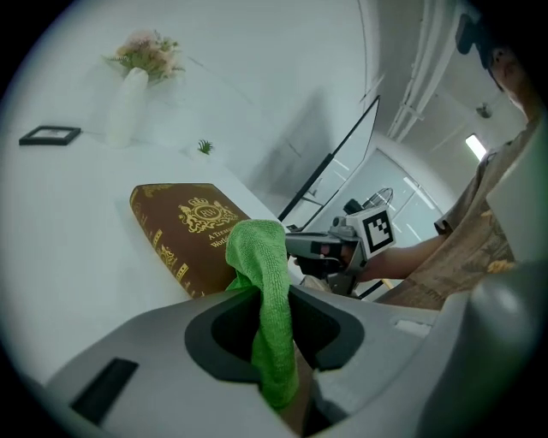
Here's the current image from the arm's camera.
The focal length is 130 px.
**Question:** In this picture, how far from the camera is the cloth at (x=267, y=283)? Tell me briefly.
**Answer:** Close to 0.087 m.

**Question:** How long would a straight line from the book at (x=184, y=227) to the cloth at (x=267, y=283) be? Tell me briefly.
**Answer:** 0.117 m

**Question:** At what distance from the camera does the book at (x=184, y=227) appear? Tell me briefly.
**Answer:** Somewhere near 0.135 m.

**Question:** Is point (x=339, y=113) more remote from the camera than point (x=308, y=222)?
**Answer:** No

**Question:** Point (x=166, y=240) and point (x=249, y=295): which of them is farther from the lens? Answer in a sentence.
**Answer:** Point (x=166, y=240) is the farther one.

**Question:** Please tell me the depth of point (x=331, y=115) as seen from the camera. Answer in a sentence.
**Answer:** It's about 0.870 m away.

